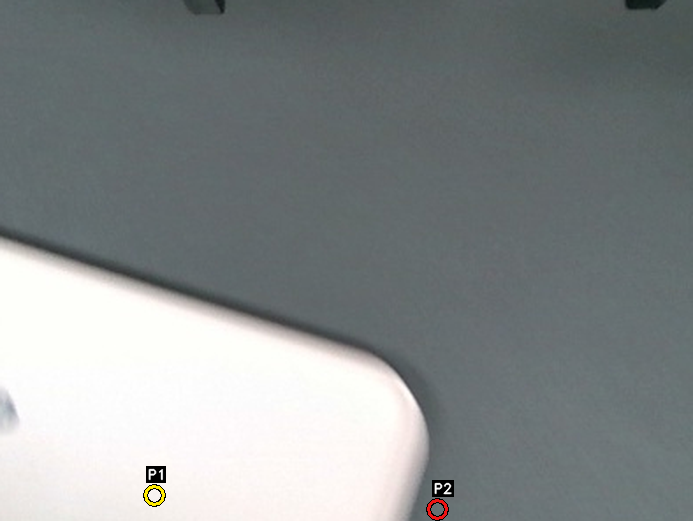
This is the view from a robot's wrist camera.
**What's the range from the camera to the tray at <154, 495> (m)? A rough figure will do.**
0.33 m

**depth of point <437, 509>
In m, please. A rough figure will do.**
0.33 m

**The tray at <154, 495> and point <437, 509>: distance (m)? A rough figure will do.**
0.13 m

